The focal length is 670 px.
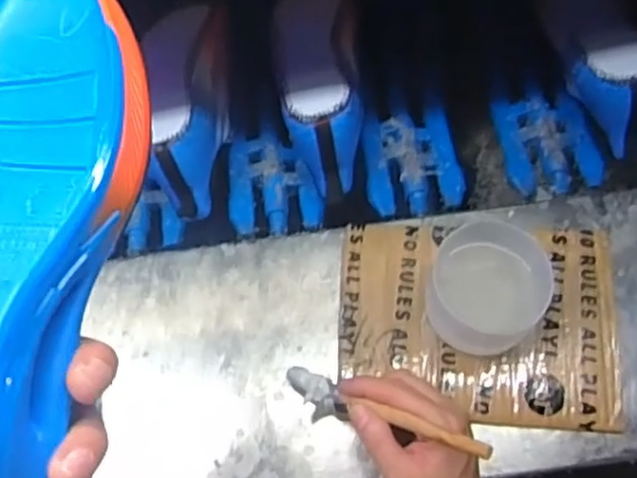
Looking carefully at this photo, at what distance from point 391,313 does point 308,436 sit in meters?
0.128

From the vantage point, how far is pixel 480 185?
0.823 meters

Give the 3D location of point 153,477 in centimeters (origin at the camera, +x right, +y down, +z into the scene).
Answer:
(-13.8, 20.0, 55.3)

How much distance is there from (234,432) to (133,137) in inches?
13.77

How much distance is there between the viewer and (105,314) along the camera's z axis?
0.614 m

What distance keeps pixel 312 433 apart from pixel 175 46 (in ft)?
1.346

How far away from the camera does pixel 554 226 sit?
0.621 m

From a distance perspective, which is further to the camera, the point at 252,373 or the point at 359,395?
the point at 252,373

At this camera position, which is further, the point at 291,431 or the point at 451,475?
the point at 291,431

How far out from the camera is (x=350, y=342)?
22.66 inches

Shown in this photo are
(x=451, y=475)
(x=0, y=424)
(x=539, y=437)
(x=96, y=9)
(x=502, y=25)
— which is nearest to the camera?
(x=0, y=424)

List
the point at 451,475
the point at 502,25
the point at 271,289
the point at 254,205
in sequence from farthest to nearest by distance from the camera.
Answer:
the point at 502,25, the point at 254,205, the point at 271,289, the point at 451,475

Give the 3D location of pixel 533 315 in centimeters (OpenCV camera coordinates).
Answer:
(17.3, 6.3, 54.0)

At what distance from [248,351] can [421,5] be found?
61.5 centimetres

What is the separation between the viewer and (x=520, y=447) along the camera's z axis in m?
0.539

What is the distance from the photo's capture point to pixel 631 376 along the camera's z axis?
1.850 feet

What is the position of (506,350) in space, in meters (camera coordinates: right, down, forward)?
(0.158, 0.095, 0.562)

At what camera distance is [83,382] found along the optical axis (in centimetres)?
25.1

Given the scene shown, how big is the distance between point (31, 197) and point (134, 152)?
4.9 centimetres

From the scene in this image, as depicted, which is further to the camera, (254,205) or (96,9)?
(254,205)

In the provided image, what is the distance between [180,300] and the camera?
24.13 inches

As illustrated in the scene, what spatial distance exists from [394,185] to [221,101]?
19.8cm

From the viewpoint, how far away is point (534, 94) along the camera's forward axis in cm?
74.2
